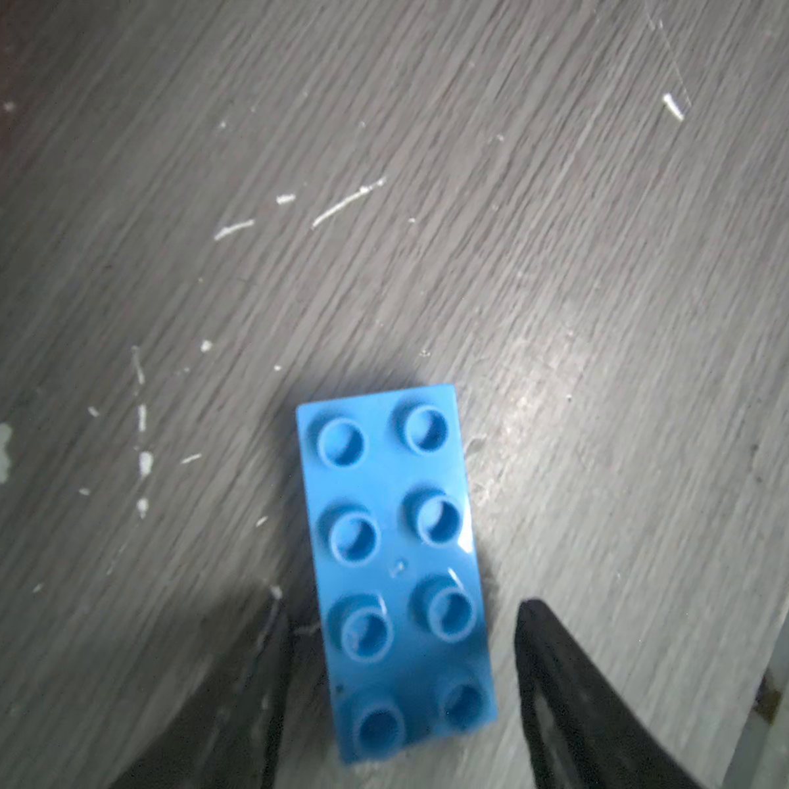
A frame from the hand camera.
Input: Tell me if the blue oblong studded plastic brick near (381,445) would slide into a 6.6 centimeters opening without touching the sides. (yes/no)
Output: Yes
Input: the depth at the blue oblong studded plastic brick near (381,445)?
Output: Around 8.4 centimeters
